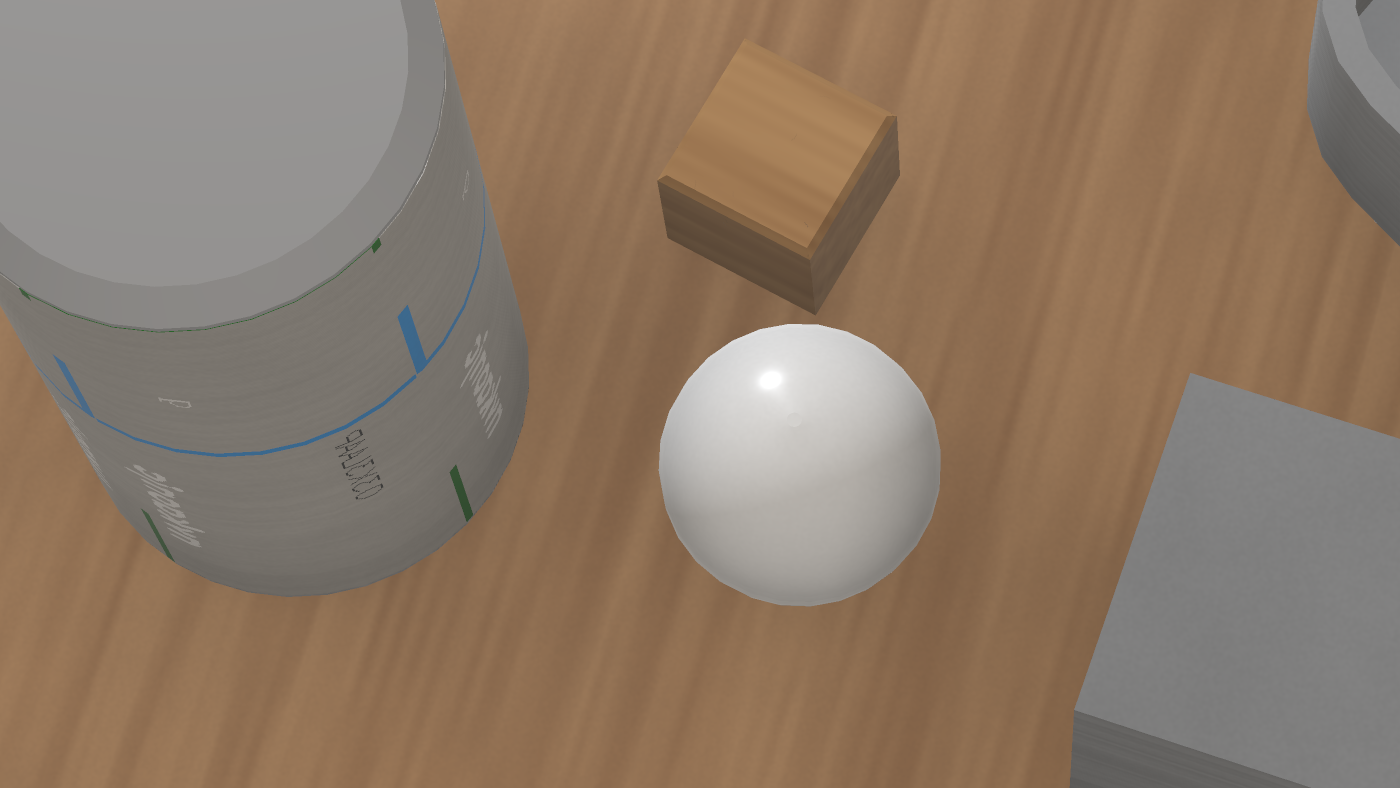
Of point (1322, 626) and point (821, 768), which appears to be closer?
point (1322, 626)

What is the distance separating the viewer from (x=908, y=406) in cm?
66.8

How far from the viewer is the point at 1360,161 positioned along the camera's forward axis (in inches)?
27.31

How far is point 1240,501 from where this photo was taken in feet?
2.11

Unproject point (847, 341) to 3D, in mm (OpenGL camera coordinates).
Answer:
(21, 7, -671)

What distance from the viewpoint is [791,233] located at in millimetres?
684

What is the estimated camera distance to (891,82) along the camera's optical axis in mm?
718

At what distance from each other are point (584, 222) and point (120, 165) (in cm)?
13.6

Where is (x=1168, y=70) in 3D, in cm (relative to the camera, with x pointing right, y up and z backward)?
(7.0, 4.8, -71.6)

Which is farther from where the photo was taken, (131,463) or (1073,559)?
(1073,559)

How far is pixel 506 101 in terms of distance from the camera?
0.72 meters

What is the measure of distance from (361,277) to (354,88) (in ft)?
0.08

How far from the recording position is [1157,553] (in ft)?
2.10

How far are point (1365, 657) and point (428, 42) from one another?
150 millimetres

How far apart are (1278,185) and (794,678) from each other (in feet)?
0.34

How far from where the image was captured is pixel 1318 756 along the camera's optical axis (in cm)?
63.0

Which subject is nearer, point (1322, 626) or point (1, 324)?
point (1322, 626)

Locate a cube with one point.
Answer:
(780, 176)
